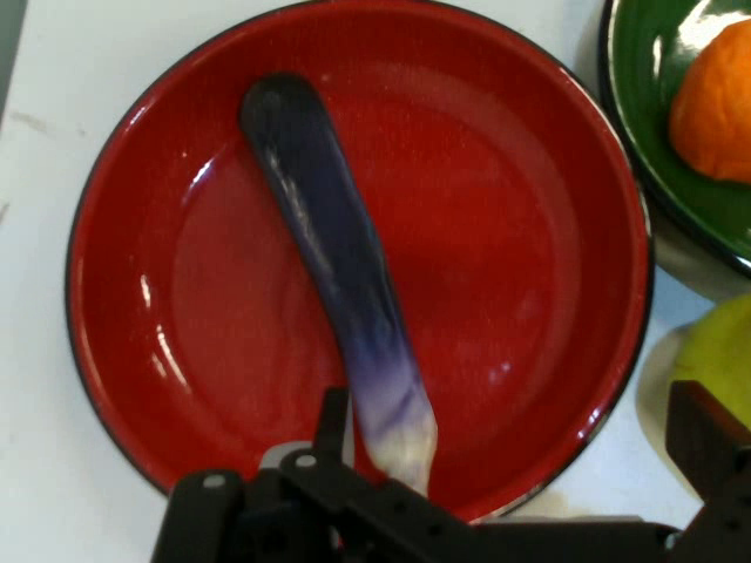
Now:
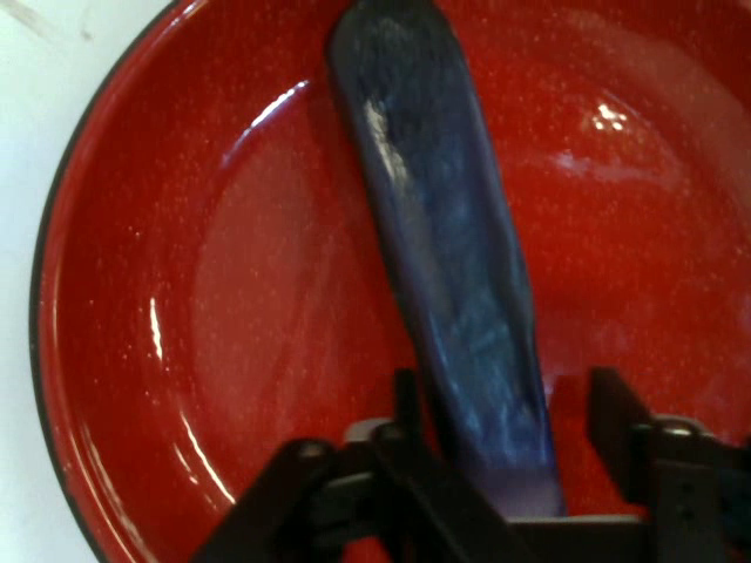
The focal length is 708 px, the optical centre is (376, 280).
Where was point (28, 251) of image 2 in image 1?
[60, 283]
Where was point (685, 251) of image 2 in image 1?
[502, 216]
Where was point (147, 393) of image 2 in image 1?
[149, 362]
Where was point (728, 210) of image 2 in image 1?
[526, 184]
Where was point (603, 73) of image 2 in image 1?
[433, 105]
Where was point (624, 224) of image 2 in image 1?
[460, 204]
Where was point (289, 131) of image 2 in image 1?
[226, 176]
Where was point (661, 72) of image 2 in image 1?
[468, 98]
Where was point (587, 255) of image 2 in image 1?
[437, 228]
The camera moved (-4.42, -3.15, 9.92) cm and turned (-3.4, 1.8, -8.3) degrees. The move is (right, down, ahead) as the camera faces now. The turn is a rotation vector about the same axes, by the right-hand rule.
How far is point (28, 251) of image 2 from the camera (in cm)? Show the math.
In image 1: (60, 283)
Lens distortion: small
Without the rotation = (60, 283) rotated by (3.4, -1.8, 8.3) degrees = (38, 193)
Shift in y = 193 - 251 = -58 px
Pixels from centre = 193 - 280 = -87 px
Depth = (focal length · move down - pixels from centre · move ahead) / shift = (708 · (-3.15) - (-87) · 9.92) / (-58) = (-2230.2 - (-863.04)) / (-58) = -1367.16 / (-58) = 23.6 cm
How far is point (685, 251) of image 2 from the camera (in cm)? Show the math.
In image 1: (502, 216)
Lens distortion: small
Without the rotation = (502, 216) rotated by (3.4, -1.8, 8.3) degrees = (491, 191)
Shift in x = 491 - 685 = -194 px
Pixels from centre = 491 - 376 = 115 px
Depth = (focal length · move right - pixels from centre · move ahead) / shift = (708 · (-4.42) - 115 · 9.92) / (-194) = (-3129.36 - 1140.8) / (-194) = -4270.16 / (-194) = 22.0 cm
